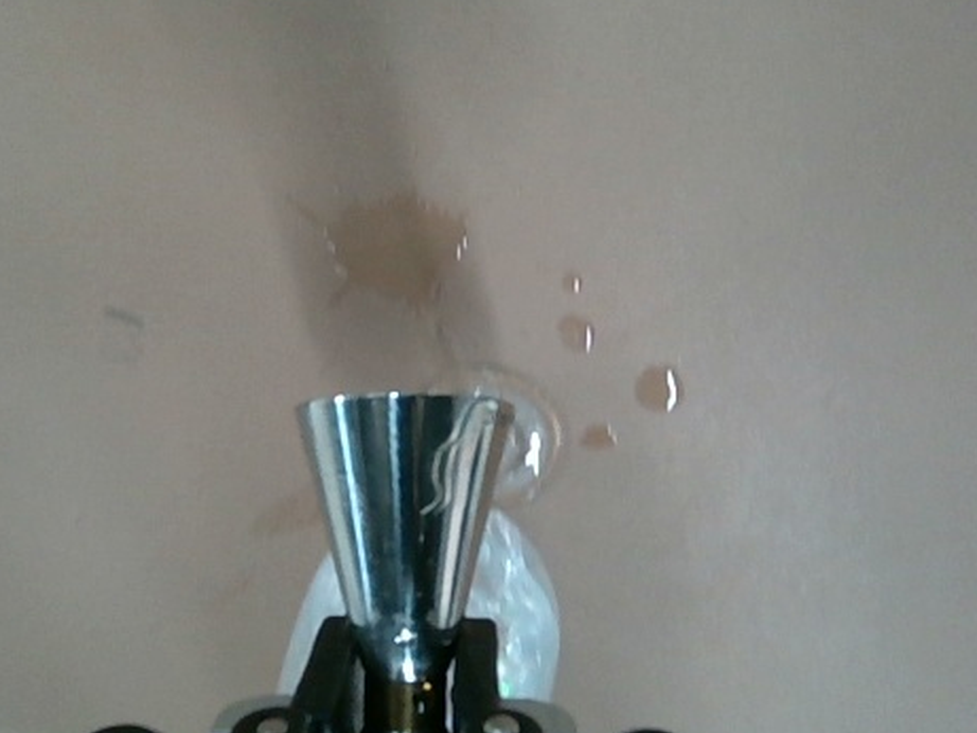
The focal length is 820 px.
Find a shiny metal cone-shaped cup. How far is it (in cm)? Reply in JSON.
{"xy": [405, 462], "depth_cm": 13.5}
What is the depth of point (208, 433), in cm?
39.8
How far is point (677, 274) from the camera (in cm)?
33.7
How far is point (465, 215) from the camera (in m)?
0.342
